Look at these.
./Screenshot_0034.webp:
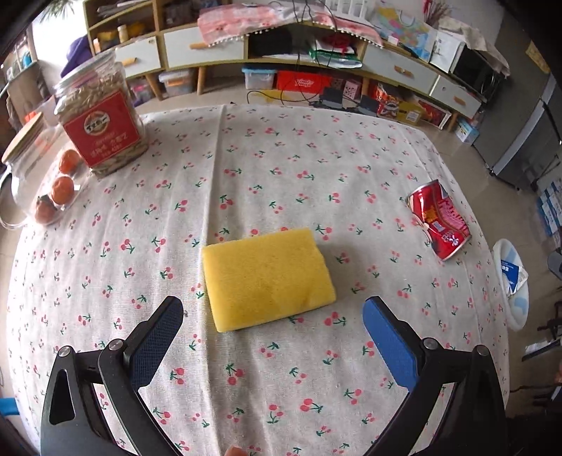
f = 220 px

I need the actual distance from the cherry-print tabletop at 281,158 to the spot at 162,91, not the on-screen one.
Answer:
about 1.086 meters
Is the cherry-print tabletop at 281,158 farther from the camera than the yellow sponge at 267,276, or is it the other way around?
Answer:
the cherry-print tabletop
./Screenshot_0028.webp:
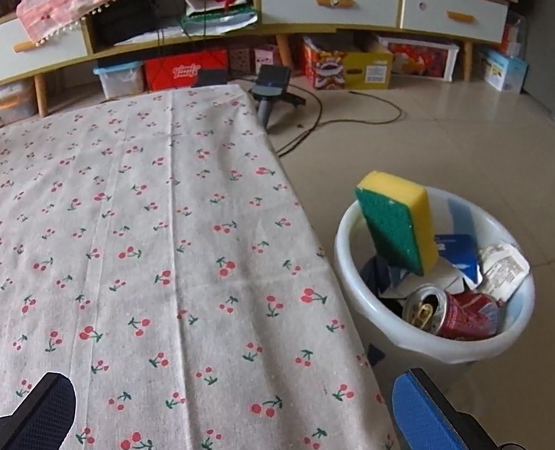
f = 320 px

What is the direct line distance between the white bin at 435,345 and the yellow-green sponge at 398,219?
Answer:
about 0.108 meters
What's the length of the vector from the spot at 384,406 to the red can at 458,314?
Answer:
about 0.105 meters
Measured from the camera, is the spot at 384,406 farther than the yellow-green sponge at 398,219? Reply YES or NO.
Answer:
NO
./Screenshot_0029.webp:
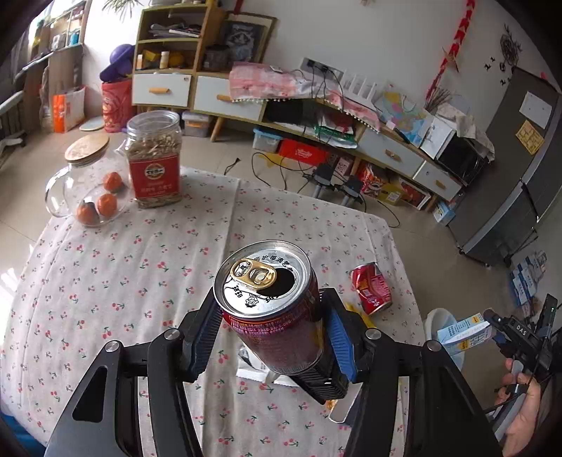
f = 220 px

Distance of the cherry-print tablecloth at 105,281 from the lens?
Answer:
about 0.228 meters
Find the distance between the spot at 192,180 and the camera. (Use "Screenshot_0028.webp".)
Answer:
about 0.349 meters
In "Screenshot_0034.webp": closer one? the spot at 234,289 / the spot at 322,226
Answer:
the spot at 234,289
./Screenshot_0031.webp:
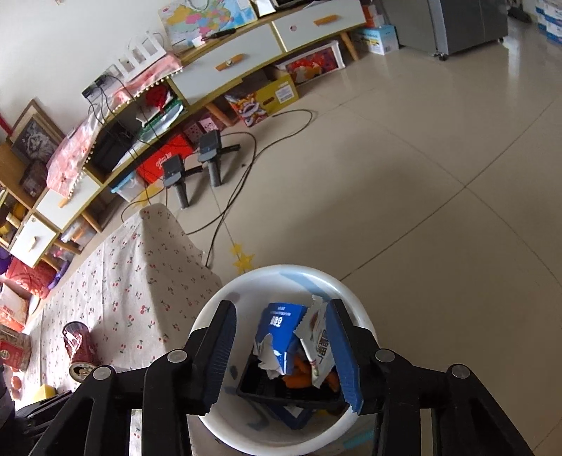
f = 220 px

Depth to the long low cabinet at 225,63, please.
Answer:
about 0.904 meters
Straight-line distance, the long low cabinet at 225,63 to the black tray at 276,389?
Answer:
about 1.142 meters
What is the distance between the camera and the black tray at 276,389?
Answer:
about 0.250 meters
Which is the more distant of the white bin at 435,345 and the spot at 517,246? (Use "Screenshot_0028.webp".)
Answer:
the spot at 517,246
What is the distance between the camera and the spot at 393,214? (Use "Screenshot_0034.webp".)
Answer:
about 0.215 meters
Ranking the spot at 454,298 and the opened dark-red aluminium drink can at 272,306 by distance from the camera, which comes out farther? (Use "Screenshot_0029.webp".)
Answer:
the spot at 454,298
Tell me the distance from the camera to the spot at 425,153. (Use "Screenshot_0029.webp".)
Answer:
about 1.135 meters
